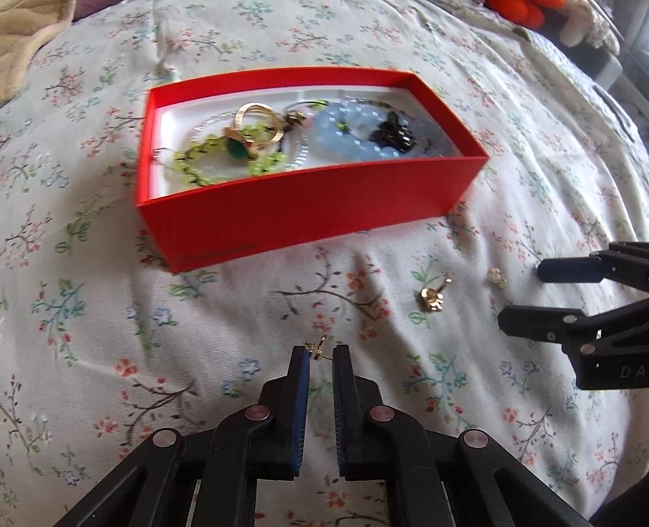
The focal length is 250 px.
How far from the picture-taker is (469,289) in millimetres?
168

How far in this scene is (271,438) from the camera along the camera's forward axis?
0.229 ft

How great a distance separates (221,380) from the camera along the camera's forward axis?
12.3 cm

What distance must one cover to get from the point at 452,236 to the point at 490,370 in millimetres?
89

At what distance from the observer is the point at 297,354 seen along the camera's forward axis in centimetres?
10.7

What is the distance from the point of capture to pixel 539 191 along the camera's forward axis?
218mm

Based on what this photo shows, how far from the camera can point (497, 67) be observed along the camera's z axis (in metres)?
0.314

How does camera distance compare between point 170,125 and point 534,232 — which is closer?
point 170,125

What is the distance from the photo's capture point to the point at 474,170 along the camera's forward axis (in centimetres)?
14.8

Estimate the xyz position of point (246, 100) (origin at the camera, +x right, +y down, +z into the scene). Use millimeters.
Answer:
(-47, -102, 151)

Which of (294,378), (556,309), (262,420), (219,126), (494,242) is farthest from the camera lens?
(494,242)

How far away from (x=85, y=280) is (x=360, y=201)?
0.155 m

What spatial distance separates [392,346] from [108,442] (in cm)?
15.3

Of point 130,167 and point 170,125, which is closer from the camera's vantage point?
point 170,125

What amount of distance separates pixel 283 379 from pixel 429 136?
6.24 inches

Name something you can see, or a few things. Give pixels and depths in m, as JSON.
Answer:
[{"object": "sheet", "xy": [243, 324], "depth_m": 0.136}]

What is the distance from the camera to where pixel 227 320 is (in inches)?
5.35

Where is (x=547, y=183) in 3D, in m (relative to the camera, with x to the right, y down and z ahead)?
(0.224, -0.090, 0.227)
